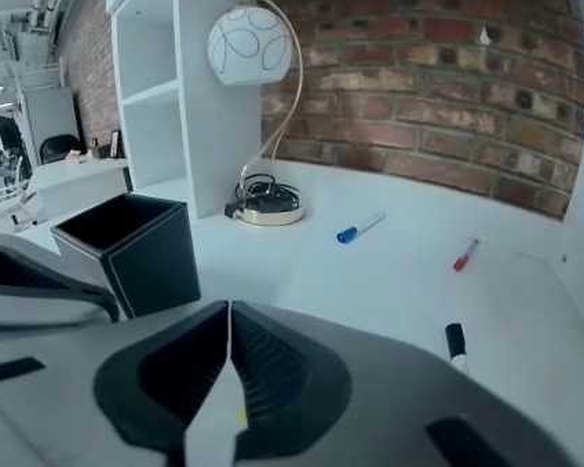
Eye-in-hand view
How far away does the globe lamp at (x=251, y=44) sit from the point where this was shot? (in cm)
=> 20.0
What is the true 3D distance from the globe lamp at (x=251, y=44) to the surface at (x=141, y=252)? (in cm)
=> 27.6
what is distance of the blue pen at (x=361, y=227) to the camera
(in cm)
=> 37.1
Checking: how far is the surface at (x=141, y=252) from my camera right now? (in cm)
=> 11.7
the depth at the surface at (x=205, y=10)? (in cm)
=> 21.1
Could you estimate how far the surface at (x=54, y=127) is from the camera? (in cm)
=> 99.5
